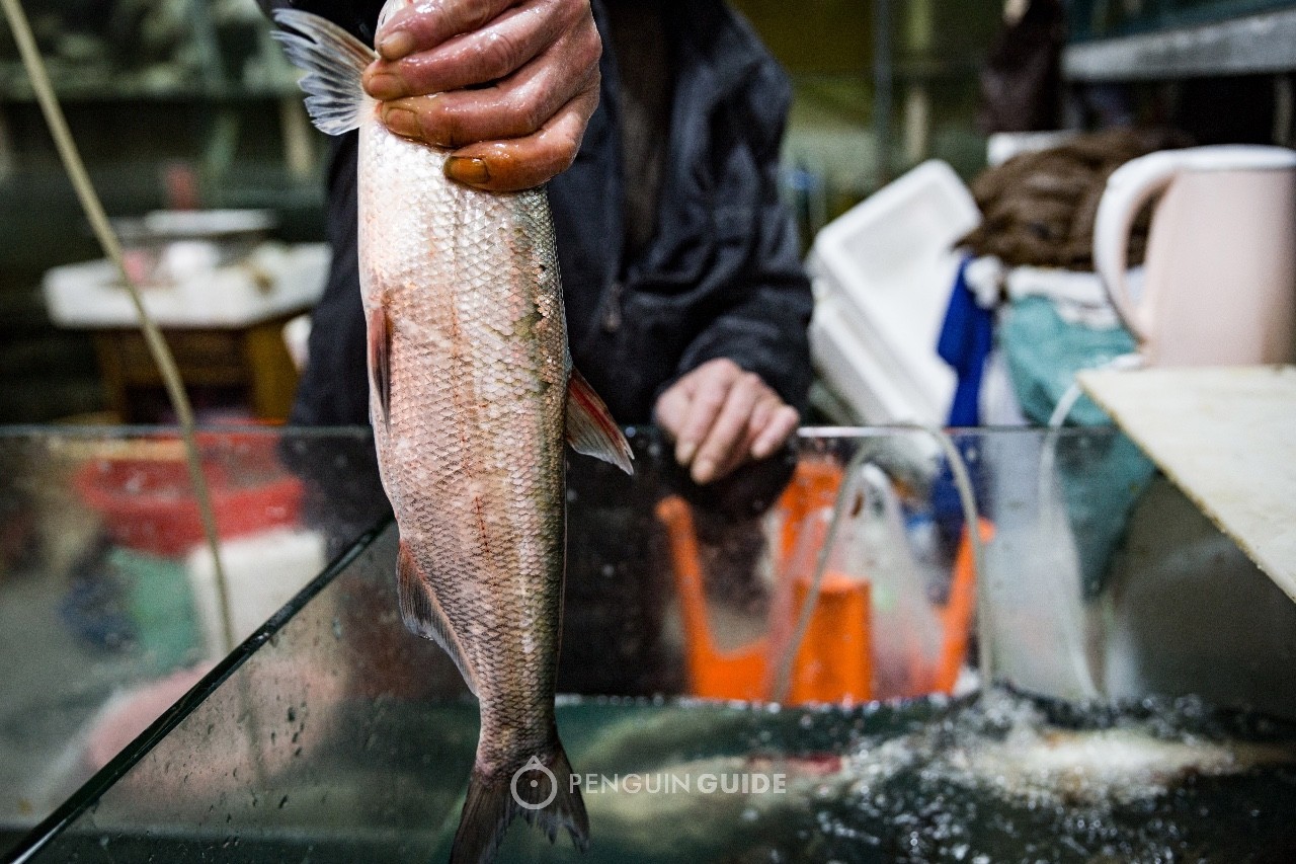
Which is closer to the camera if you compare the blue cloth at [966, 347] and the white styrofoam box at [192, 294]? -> the blue cloth
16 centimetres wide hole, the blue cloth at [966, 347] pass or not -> Yes
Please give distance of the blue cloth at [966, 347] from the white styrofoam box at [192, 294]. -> They're about 130 centimetres apart.
